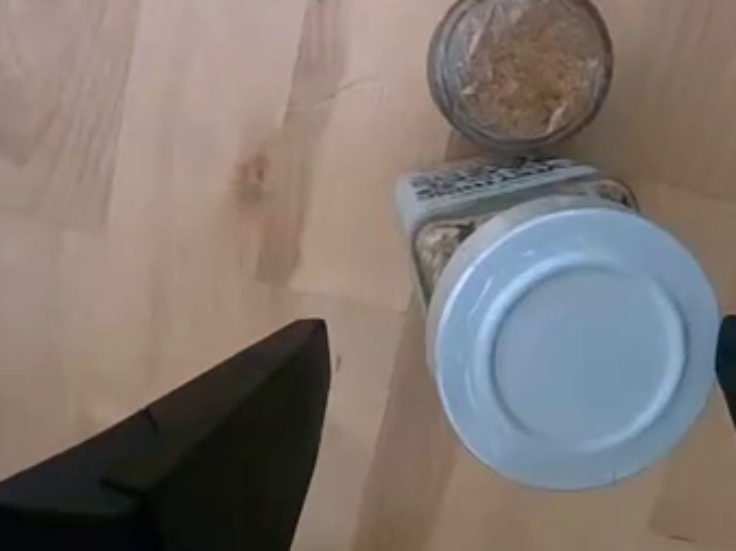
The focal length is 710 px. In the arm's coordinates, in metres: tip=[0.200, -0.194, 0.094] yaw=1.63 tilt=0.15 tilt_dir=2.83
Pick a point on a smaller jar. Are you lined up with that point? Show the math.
Smaller jar: at (523, 55)
Where the gripper would land: (514, 353)
Gap right in the image ~ 0.007 m
Gap up in the image ~ 0.046 m
Image right, in the arm's axes = (cos(yaw), sin(yaw)) = (cos(1.63), sin(1.63)) = (-0.059, 0.998)
Image up, in the arm's axes = (-sin(yaw), cos(yaw)) = (-0.998, -0.059)
Move = gap right * image right + gap up * image up = 0.007 * (-0.059, 0.998) + 0.046 * (-0.998, -0.059) = (-0.046, 0.004) m
Goal = tip + move = (0.200, -0.194) + (-0.046, 0.004) = (0.154, -0.190) m
Distance to move = sqrt((-0.046)**2 + 0.004**2) = 0.046 m
Lined up (within 0.02 m)? 0.046 >= 0.02, so no
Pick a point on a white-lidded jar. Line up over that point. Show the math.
White-lidded jar: at (571, 348)
Where the gripper would land: (514, 353)
Gap right in the image ~ 0.007 m
Gap up in the image ~ 0.003 m
Image right, in the arm's axes = (cos(yaw), sin(yaw)) = (cos(1.63), sin(1.63)) = (-0.059, 0.998)
Image up, in the arm's axes = (-sin(yaw), cos(yaw)) = (-0.998, -0.059)
Move = gap right * image right + gap up * image up = 0.007 * (-0.059, 0.998) + 0.003 * (-0.998, -0.059) = (-0.003, 0.007) m
Goal = tip + move = (0.200, -0.194) + (-0.003, 0.007) = (0.197, -0.187) m
Distance to move = sqrt((-0.003)**2 + 0.007**2) = 0.008 m
Already lined up (within 0.02 m)? 0.008 < 0.02, so yes
